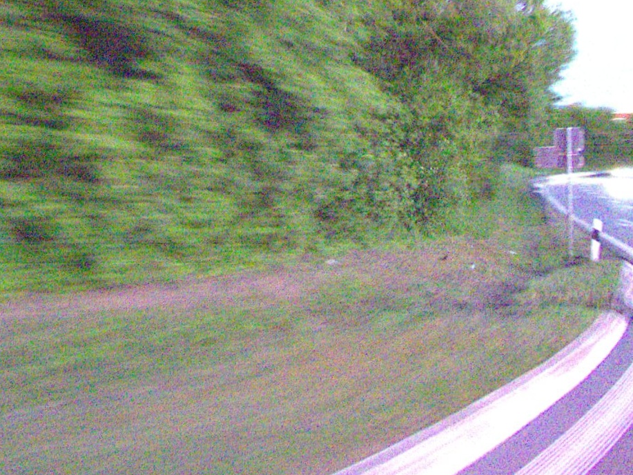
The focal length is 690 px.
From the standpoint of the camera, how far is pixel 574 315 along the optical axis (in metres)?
8.51

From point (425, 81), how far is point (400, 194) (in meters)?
3.20

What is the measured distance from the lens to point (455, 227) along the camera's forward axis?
1813 cm

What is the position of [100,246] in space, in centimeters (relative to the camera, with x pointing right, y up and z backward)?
(-236, -11, -727)

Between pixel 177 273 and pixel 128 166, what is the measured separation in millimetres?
1533

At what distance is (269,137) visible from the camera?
32.5 feet

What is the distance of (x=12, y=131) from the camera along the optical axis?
6.13 meters

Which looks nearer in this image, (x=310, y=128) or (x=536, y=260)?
(x=310, y=128)

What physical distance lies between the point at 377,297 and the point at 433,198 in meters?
8.73

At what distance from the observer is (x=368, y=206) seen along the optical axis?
13664 mm

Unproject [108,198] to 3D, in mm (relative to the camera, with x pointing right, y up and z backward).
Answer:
(-2290, 407, -7316)

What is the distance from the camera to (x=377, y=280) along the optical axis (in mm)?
10851

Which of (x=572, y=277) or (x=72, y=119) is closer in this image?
(x=72, y=119)

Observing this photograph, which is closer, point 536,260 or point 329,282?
point 329,282

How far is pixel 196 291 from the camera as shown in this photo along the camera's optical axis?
8.29m

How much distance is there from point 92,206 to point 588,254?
536 inches

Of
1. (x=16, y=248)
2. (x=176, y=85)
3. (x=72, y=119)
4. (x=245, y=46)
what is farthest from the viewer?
(x=245, y=46)

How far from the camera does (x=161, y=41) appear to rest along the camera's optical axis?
782 cm

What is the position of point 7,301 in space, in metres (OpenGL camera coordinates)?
(-3.13, -0.64, -6.63)

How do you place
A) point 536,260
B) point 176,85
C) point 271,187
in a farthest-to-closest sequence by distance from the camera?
point 536,260 > point 271,187 > point 176,85

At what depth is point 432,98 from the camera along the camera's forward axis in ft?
53.9

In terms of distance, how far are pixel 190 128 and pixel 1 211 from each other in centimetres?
286

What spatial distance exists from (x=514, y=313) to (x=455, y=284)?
267 centimetres
